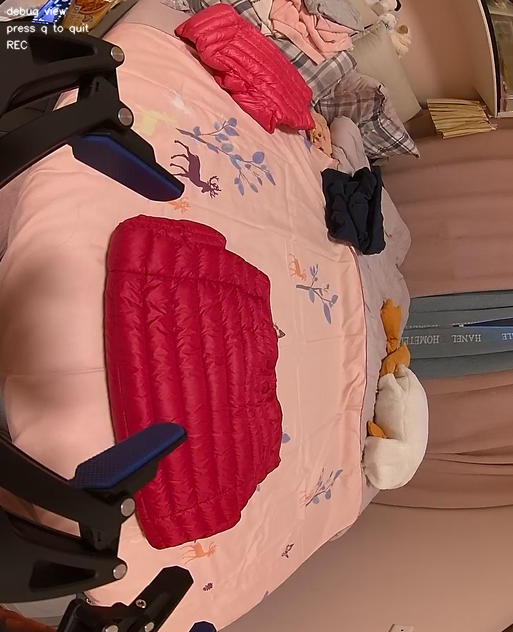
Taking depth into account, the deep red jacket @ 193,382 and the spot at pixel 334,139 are 101cm apart.
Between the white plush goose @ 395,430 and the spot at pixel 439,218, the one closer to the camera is the white plush goose @ 395,430.
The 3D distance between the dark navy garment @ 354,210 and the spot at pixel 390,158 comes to 106cm.
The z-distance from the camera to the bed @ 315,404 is 67cm.
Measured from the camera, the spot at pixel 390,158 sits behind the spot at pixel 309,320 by 69cm.
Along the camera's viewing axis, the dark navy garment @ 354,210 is 77cm out.
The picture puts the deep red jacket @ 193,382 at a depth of 30cm.
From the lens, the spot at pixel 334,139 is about 84cm away.
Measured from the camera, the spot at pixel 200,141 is 42cm away.
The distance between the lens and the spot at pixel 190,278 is 32cm.
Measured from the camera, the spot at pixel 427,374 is 127cm away.
